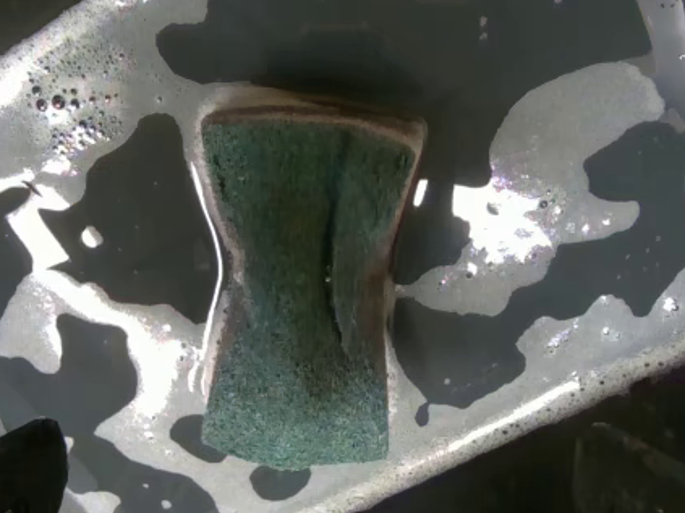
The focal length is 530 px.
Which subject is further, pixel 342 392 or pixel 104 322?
pixel 104 322

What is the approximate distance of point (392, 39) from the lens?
0.436 ft

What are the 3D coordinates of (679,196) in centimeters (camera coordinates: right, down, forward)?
(9.3, -1.6, 14.8)

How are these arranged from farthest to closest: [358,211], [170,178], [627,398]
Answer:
[627,398] → [170,178] → [358,211]

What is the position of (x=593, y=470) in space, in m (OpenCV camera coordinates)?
(0.043, 0.037, 0.092)

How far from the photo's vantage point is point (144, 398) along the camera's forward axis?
165mm

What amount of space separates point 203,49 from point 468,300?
0.330 ft

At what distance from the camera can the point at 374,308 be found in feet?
0.46

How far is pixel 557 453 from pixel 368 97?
0.12m

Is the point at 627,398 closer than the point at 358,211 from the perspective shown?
No

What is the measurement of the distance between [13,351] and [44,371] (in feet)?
0.04

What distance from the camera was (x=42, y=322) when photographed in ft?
0.51

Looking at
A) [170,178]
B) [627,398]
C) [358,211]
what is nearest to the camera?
[358,211]

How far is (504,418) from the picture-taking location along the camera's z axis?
17.0cm

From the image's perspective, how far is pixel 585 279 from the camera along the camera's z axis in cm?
15.5

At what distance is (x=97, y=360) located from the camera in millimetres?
160

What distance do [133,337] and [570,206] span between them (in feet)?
0.44

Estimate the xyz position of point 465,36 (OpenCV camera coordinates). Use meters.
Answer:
(0.031, -0.055, 0.133)

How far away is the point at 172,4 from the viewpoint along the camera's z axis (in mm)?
128

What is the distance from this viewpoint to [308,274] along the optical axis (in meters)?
0.12

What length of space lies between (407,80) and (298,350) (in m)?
0.07

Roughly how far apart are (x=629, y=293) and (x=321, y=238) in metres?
0.10
